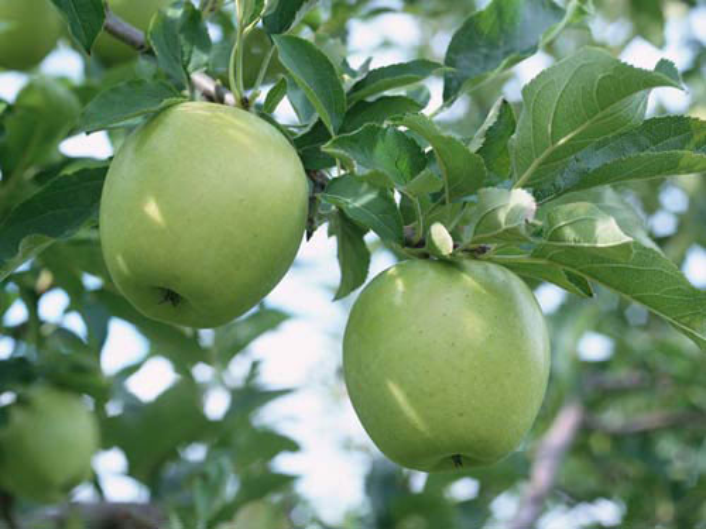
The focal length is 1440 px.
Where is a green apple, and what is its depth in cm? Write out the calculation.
Position in the image: (202, 213)
Edge pixels: (157, 318), (244, 112)
Size in pixels = sqrt((244 - 157)^2 + (318 - 112)^2) = 224 px
Physical size: about 8.0 cm
Distance from the camera = focal length * physical size / size in pixels = 1440 * 8.0 / 224 = 51.4 cm
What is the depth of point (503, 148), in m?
0.549
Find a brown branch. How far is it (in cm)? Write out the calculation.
Position in the image: (144, 47)
Edge pixels: (106, 19), (235, 103)
Size in pixels = sqrt((235 - 106)^2 + (103 - 19)^2) = 154 px
Physical size: about 6.7 cm
Distance from the camera = focal length * physical size / size in pixels = 1440 * 6.7 / 154 = 62.6 cm
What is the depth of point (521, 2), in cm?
62.6
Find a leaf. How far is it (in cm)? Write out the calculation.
Position in the image: (578, 110)
Edge pixels: (513, 157), (665, 62)
Size in pixels = sqrt((665 - 513)^2 + (157 - 62)^2) = 179 px
Physical size: about 6.5 cm
Distance from the camera = focal length * physical size / size in pixels = 1440 * 6.5 / 179 = 52.3 cm
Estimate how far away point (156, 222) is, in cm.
50.9
